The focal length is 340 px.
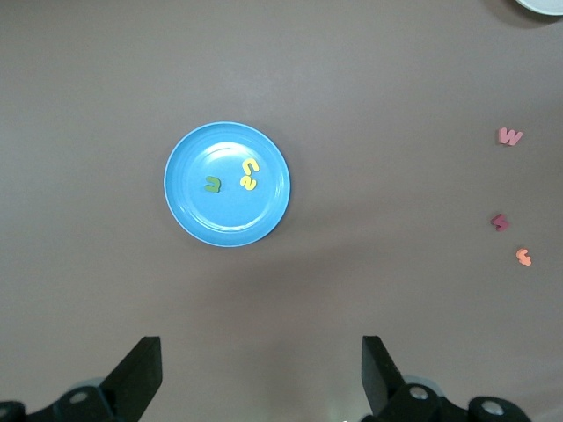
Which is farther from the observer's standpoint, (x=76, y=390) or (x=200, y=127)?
(x=200, y=127)

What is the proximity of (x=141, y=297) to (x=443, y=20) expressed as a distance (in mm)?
666

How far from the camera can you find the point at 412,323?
612 millimetres

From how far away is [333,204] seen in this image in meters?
0.567

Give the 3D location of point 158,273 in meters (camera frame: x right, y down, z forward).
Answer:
(-0.216, 0.102, 0.585)

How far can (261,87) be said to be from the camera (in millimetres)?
529

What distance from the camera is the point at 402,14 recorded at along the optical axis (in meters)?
0.512

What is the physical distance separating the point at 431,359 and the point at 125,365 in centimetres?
63.9

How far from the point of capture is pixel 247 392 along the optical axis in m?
0.633

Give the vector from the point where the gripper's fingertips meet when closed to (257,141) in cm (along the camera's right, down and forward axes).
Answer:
(-3.1, -17.7, 36.5)

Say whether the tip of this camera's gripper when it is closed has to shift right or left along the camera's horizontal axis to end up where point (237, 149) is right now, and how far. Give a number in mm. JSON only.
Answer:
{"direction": "left", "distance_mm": 64}

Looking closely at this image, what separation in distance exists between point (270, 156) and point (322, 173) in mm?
89

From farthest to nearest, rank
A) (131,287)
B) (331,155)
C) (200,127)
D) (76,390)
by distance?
(131,287)
(331,155)
(200,127)
(76,390)

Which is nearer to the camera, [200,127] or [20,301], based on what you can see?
[200,127]

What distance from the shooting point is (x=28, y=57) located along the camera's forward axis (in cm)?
51.4

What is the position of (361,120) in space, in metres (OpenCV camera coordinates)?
(0.122, -0.150, 0.541)

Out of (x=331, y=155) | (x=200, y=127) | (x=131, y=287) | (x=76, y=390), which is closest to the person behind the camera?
(x=76, y=390)

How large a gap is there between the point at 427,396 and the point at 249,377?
0.591 metres

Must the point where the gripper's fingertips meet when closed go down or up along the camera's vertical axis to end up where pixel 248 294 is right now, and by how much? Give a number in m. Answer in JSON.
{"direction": "down", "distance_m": 0.076}

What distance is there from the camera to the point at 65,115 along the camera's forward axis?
20.92 inches

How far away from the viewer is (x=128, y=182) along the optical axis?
0.554 meters

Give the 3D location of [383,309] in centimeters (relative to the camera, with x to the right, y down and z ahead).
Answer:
(17.8, 16.8, 60.6)

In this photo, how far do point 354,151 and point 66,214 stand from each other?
0.487 m

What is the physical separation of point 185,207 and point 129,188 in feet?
0.324

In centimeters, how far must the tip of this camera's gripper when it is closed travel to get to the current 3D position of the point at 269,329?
46.7

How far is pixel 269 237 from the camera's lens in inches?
22.67

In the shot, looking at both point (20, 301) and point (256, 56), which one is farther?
point (20, 301)
